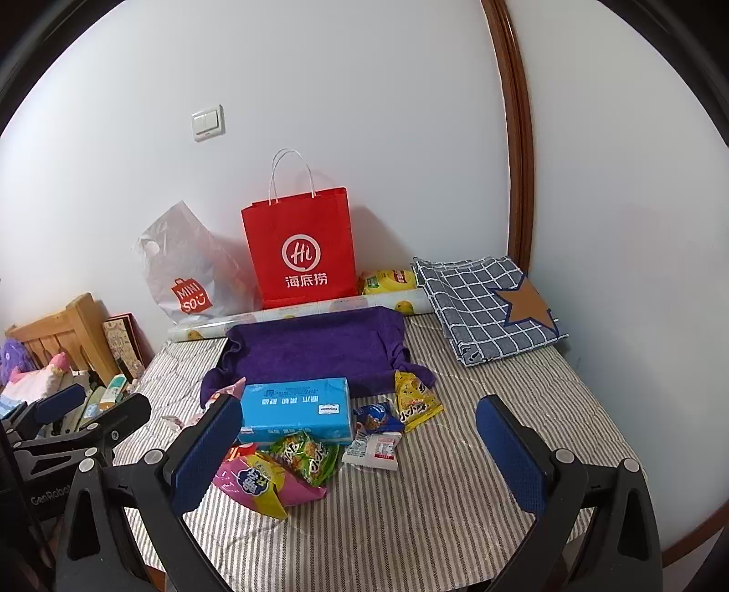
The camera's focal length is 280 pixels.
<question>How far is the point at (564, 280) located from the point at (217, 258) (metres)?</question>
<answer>0.814</answer>
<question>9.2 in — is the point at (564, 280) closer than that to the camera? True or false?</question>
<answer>false</answer>
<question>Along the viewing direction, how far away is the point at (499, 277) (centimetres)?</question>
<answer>61.1</answer>
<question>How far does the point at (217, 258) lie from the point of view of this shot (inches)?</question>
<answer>22.3</answer>
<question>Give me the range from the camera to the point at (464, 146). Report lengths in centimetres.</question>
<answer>59.1</answer>
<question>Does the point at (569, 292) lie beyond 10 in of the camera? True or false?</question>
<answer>true</answer>
